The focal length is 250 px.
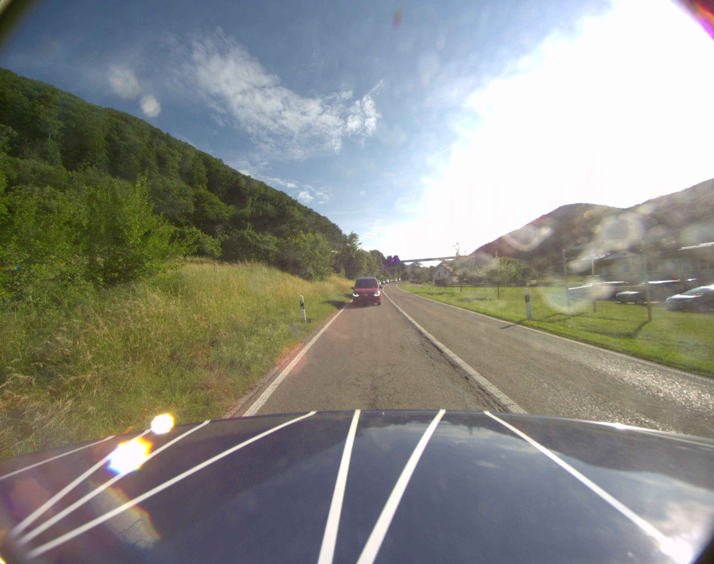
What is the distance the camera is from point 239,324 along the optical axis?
7263 millimetres

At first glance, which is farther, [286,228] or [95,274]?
[286,228]

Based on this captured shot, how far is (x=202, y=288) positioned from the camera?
10467 millimetres

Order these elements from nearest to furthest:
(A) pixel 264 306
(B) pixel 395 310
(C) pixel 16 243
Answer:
(C) pixel 16 243, (A) pixel 264 306, (B) pixel 395 310

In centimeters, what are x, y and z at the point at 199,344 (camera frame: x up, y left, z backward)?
(-129, 342, -539)

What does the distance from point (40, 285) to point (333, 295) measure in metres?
18.2

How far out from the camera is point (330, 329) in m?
8.69

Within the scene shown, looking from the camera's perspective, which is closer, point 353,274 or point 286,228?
point 353,274

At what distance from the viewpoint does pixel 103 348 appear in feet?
13.1

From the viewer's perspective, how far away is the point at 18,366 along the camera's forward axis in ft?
10.7

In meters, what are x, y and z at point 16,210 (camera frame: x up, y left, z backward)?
(1.65, 7.57, -5.54)

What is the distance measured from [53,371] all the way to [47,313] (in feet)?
11.6

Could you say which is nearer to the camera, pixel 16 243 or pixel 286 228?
pixel 16 243

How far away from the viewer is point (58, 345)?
4466mm

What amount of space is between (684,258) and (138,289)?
53.1m

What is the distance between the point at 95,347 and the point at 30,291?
373cm

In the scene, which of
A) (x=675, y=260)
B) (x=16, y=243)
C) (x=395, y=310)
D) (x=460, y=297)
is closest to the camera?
(x=16, y=243)

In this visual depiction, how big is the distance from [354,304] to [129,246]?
10652 mm

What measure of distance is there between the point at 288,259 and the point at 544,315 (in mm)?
23361

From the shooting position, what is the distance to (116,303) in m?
5.95

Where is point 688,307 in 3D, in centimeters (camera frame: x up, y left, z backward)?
(-142, -2081, -1581)

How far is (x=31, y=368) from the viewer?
137 inches

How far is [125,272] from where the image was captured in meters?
7.75
